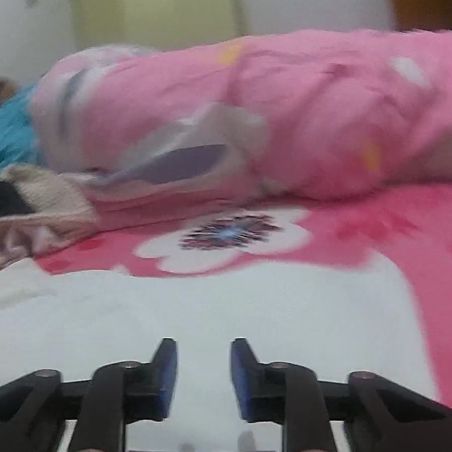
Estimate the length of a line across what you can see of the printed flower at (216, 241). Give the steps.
True span: about 22.3 cm
Opposite edges: (146, 258), (296, 223)
Apparent span = sqrt((296 - 146)^2 + (258 - 223)^2) = 154 px
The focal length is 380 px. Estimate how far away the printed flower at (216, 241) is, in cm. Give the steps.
Distance = focal length * true span / apparent span = 380 * 22.3 / 154 = 55.0 cm
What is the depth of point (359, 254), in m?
0.422
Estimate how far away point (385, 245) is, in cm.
43.4
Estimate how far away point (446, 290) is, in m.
0.311
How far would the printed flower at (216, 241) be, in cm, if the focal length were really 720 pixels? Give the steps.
Distance = focal length * true span / apparent span = 720 * 22.3 / 154 = 104.3 cm
